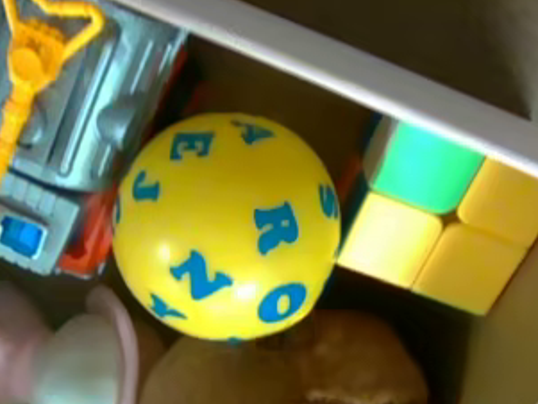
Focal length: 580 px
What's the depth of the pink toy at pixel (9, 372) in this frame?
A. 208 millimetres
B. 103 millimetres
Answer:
A.
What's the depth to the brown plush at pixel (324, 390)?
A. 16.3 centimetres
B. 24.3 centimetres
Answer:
A.
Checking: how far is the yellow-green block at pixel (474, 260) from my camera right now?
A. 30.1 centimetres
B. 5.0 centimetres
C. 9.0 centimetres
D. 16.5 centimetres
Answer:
D.
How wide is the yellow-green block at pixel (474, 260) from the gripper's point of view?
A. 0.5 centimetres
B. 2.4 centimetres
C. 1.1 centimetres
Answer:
B.
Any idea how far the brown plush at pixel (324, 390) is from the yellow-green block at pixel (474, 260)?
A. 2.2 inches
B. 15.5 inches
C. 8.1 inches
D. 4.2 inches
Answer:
A.
